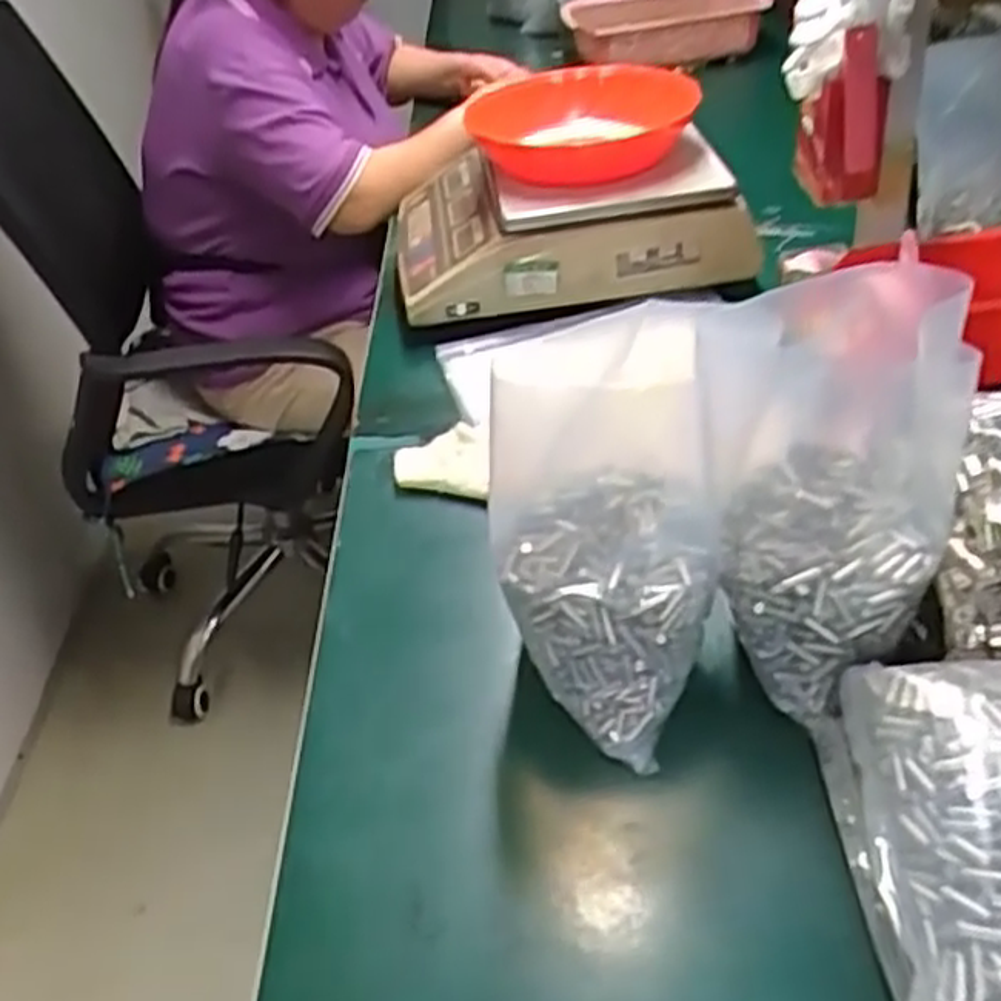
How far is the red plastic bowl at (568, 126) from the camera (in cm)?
102.1
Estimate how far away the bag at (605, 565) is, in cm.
56.7
